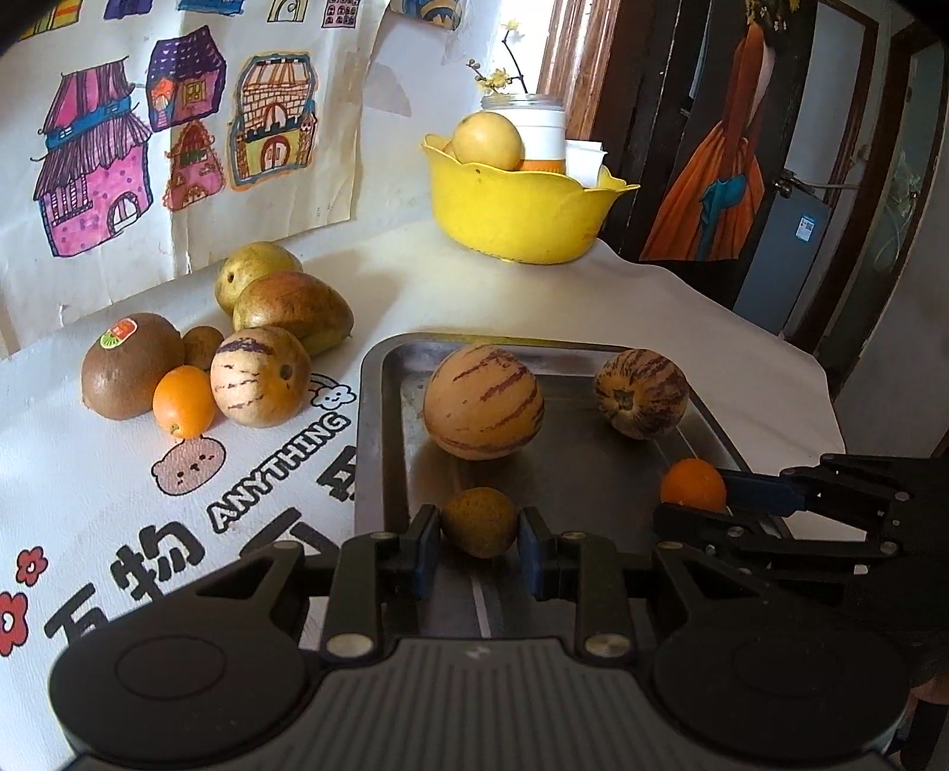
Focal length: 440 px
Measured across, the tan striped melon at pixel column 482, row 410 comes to 5 centimeters.
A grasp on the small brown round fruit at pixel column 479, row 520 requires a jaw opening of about 3 centimeters.
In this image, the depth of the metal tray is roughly 21 centimeters.
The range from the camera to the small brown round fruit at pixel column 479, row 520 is 15 centimeters.
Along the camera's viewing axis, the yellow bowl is 35 centimeters out.
